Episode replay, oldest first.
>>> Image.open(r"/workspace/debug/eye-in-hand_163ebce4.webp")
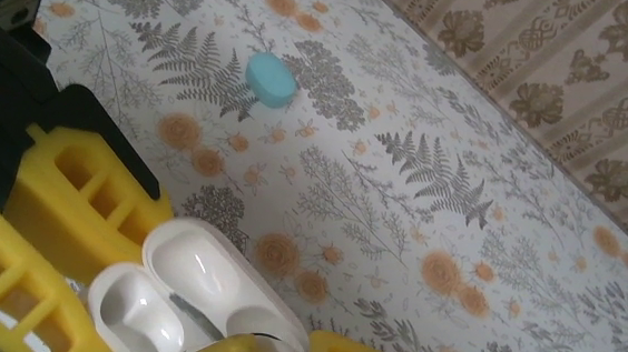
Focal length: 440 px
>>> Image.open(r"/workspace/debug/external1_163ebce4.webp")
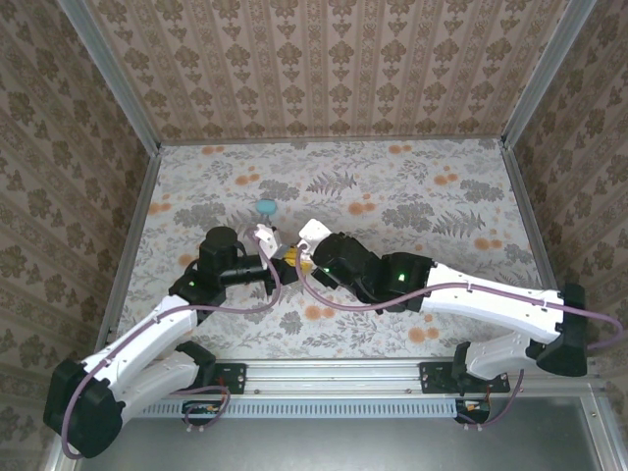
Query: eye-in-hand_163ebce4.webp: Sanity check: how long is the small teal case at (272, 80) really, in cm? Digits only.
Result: 6
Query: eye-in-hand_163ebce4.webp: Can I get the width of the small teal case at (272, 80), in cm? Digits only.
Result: 4
